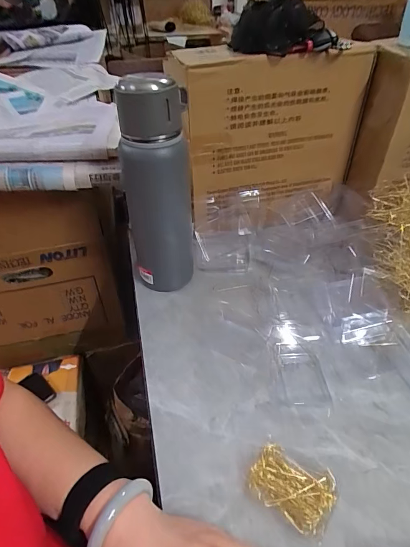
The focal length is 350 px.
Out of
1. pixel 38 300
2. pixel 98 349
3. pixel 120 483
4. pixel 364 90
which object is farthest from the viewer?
pixel 98 349

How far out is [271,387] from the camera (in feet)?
1.326

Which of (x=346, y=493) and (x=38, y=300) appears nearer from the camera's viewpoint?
(x=346, y=493)

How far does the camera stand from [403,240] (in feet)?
1.482

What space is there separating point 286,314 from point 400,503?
232 millimetres

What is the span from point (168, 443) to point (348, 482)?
6.91 inches

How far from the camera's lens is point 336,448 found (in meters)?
0.349

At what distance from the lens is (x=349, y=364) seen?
1.377 ft

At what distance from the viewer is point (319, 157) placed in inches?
22.91

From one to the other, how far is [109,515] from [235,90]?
19.49 inches

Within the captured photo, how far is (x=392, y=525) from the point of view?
0.303m

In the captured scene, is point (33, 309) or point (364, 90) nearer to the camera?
point (364, 90)

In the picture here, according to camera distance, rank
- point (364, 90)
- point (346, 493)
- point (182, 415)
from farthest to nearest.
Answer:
point (364, 90), point (182, 415), point (346, 493)

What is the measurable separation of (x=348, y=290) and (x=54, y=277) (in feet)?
1.729

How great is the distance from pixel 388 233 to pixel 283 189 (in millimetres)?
195

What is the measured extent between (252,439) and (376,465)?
0.393ft

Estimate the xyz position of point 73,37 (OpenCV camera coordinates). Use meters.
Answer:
(-0.559, -1.003, 1.479)

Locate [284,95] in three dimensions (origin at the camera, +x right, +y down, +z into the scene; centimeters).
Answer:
(11.3, -25.4, 49.7)

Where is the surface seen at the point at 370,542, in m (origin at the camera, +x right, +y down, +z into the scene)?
(0.140, 0.227, 0.294)

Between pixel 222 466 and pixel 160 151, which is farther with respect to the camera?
pixel 160 151

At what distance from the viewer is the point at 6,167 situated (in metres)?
0.462

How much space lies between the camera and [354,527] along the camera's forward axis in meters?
0.302

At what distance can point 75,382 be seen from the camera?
742 mm
